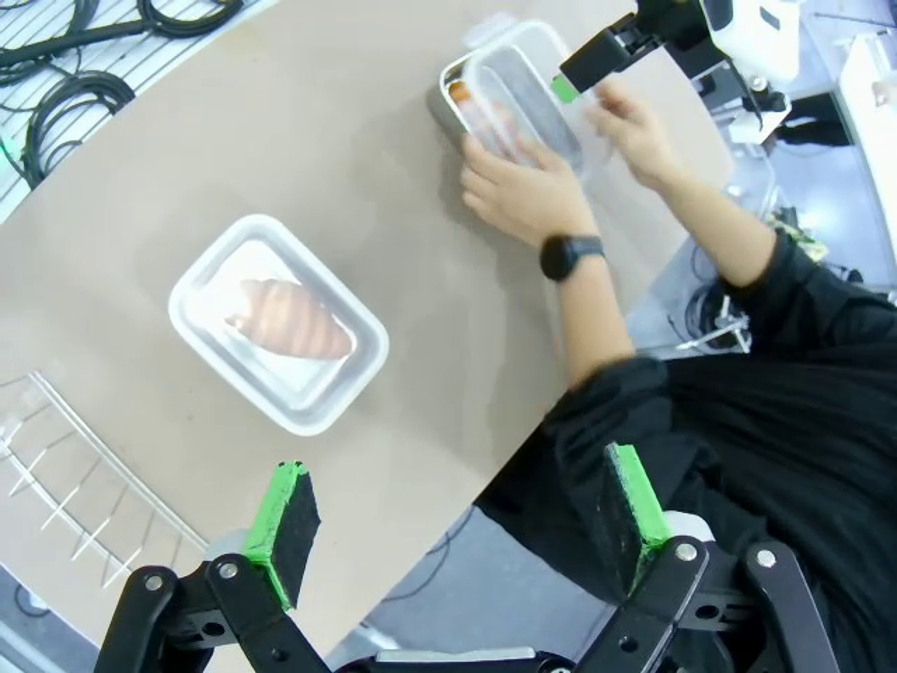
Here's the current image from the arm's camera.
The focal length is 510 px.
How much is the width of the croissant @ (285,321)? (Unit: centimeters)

6.6

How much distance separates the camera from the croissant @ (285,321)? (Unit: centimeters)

45.3

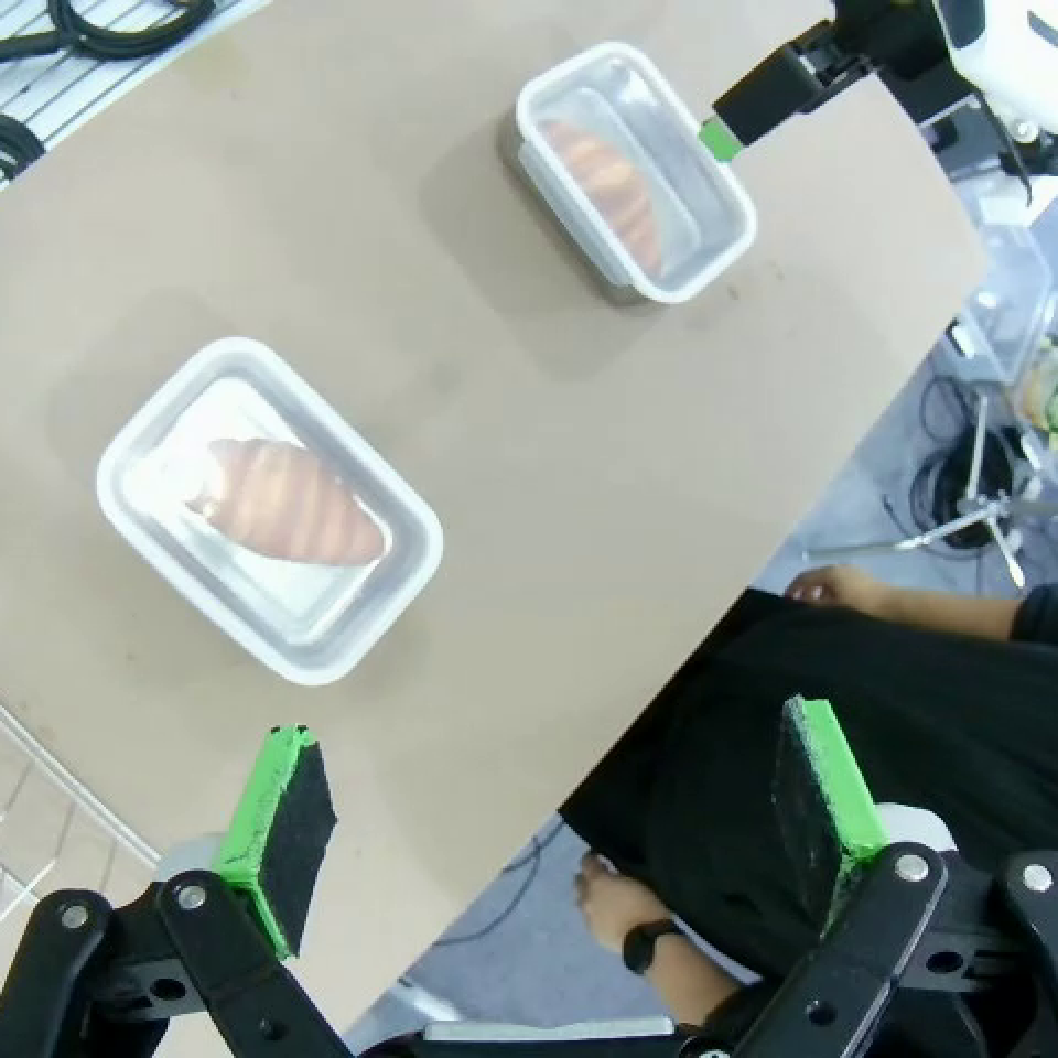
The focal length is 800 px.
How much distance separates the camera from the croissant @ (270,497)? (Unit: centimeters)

45.0

